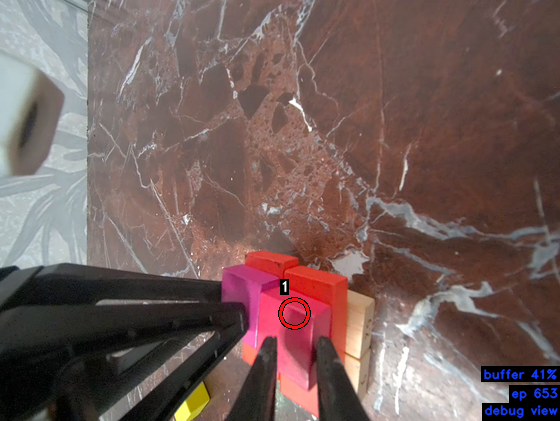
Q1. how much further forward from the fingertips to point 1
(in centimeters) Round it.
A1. 1 cm

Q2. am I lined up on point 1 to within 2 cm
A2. Yes

